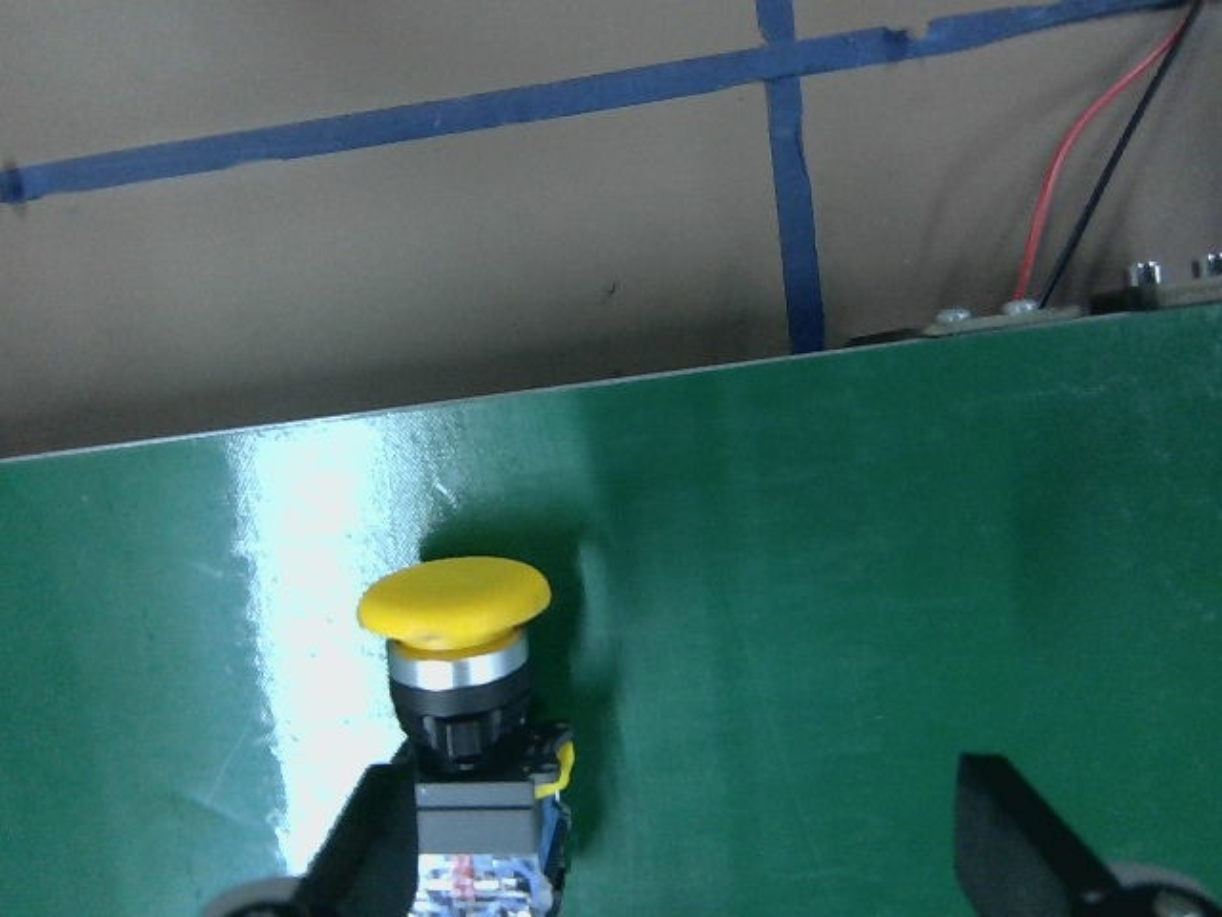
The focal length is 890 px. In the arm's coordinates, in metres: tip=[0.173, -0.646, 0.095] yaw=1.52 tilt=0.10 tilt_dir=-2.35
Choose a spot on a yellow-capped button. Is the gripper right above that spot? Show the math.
Yellow-capped button: pixel (461, 602)
Spot straight below the gripper: (680, 703)
Gap right in the picture ~ -0.044 m
Gap up in the picture ~ 0.028 m
Picture right, in the arm's axes = (cos(yaw), sin(yaw)) = (cos(1.52), sin(1.52)) = (0.051, 0.999)
Picture up, in the arm's axes = (-sin(yaw), cos(yaw)) = (-0.999, 0.051)
Move = gap right * picture right + gap up * picture up = -0.044 * (0.051, 0.999) + 0.028 * (-0.999, 0.051) = (-0.030, -0.043) m
Goal = tip + move = (0.173, -0.646) + (-0.030, -0.043) = (0.143, -0.689) m
Length of the move = sqrt((-0.030)**2 + (-0.043)**2) = 0.052 m
Lined up (within 0.02 m)? 0.052 >= 0.02, so no
